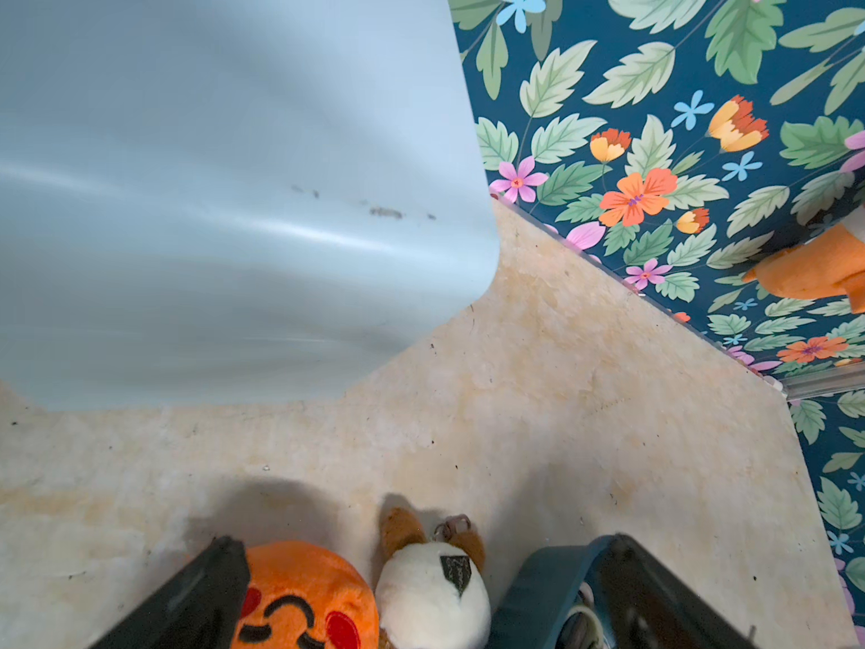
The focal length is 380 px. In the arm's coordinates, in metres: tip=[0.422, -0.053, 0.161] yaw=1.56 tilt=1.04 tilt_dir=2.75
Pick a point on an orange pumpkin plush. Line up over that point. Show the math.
Orange pumpkin plush: at (308, 625)
Going straight down, the gripper lands at: (310, 548)
Error right in the image ~ -0.002 m
Error up in the image ~ -0.026 m
Image right, in the arm's axes = (cos(yaw), sin(yaw)) = (cos(1.56), sin(1.56)) = (0.011, 1.000)
Image up, in the arm's axes = (-sin(yaw), cos(yaw)) = (-1.000, 0.011)
Move = error right * image right + error up * image up = -0.002 * (0.011, 1.000) + (-0.026) * (-1.000, 0.011) = (0.026, -0.002) m
Goal = tip + move = (0.422, -0.053) + (0.026, -0.002) = (0.448, -0.055) m
Distance to move = sqrt(0.026**2 + (-0.002)**2) = 0.026 m
Already lined up (within 0.02 m)? 0.026 >= 0.02, so no
